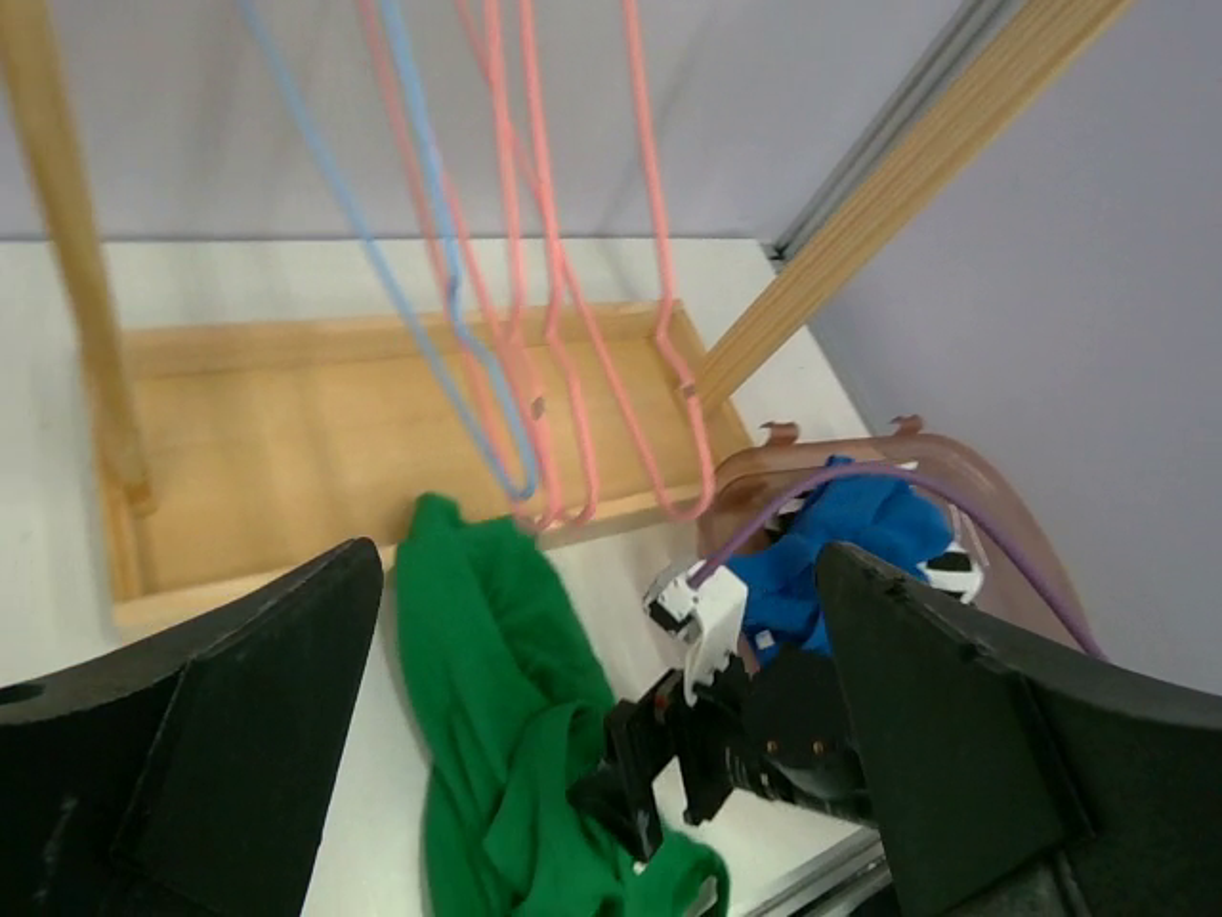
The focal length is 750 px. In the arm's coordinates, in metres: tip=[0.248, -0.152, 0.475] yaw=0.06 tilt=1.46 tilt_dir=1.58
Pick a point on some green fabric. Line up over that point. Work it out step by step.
Green fabric: pixel (506, 686)
Going straight down, the gripper lands at: (345, 837)
Gap right in the picture ≈ 0.093 m
Gap up in the picture ≈ 0.104 m
Picture right, in the arm's axes = (cos(yaw), sin(yaw)) = (cos(0.06), sin(0.06)) = (0.998, 0.060)
Picture up, in the arm's axes = (-sin(yaw), cos(yaw)) = (-0.060, 0.998)
Move = gap right · picture right + gap up · picture up = 0.093 · (0.998, 0.060) + 0.104 · (-0.060, 0.998) = (0.087, 0.109) m
Target = tip + move = (0.248, -0.152) + (0.087, 0.109) = (0.335, -0.043) m
Length of the move = √(0.087² + 0.109²) = 0.139 m
Lined up already (within 0.02 m)? 0.139 ≥ 0.02, so no
